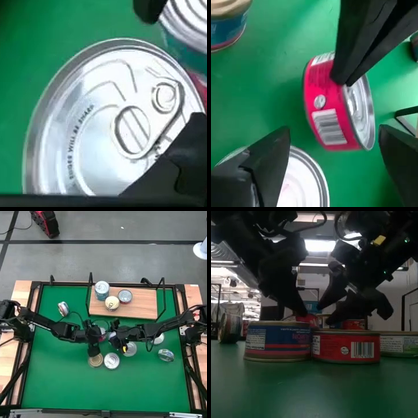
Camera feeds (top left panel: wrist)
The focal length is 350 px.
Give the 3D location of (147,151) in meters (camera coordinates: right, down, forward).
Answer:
(0.015, 0.016, 0.118)

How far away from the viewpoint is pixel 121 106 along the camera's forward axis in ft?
0.42

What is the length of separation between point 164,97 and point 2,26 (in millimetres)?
135

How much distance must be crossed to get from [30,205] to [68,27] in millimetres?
181

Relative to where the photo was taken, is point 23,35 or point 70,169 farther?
point 23,35

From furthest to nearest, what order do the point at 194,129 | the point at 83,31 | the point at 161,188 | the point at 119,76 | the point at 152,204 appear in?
the point at 83,31
the point at 119,76
the point at 194,129
the point at 161,188
the point at 152,204

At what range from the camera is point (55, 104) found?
141 millimetres

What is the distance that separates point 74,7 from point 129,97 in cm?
10.7

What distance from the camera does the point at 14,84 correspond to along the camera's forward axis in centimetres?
20.5

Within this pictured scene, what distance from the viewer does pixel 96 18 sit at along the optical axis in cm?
20.8

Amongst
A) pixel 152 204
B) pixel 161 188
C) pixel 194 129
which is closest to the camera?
pixel 152 204

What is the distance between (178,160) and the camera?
75 millimetres

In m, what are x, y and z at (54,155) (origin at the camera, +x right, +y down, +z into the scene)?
(-0.017, 0.019, 0.138)

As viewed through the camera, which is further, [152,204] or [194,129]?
[194,129]

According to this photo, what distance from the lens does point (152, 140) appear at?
4.64 inches

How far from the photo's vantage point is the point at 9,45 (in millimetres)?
215

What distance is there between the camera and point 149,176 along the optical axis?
6.9cm

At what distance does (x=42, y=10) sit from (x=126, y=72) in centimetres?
11.0

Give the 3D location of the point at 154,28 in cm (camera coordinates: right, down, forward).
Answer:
(3.0, -4.3, 19.7)

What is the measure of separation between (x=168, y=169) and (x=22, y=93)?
14.4cm

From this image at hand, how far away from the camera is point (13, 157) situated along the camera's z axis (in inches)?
7.52

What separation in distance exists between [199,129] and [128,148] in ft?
0.12
